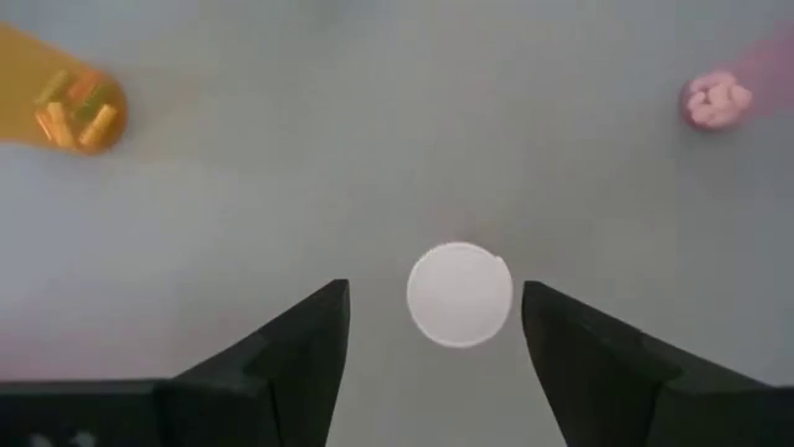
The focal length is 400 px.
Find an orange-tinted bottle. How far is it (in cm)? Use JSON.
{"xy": [62, 98], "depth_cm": 15.4}
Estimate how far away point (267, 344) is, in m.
0.069
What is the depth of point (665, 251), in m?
0.156
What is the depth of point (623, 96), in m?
0.156
